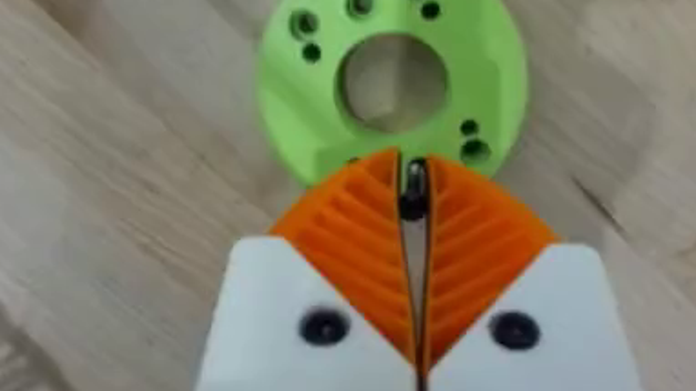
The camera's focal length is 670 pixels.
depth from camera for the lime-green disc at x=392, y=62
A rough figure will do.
The estimated depth of the lime-green disc at x=392, y=62 from the camera is 227 mm.
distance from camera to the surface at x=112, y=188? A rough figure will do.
The depth of the surface at x=112, y=188 is 253 mm.
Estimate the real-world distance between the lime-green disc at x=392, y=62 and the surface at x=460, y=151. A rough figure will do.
The real-world distance between the lime-green disc at x=392, y=62 and the surface at x=460, y=151 is approximately 39 mm.
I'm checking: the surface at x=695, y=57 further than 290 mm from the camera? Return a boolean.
False
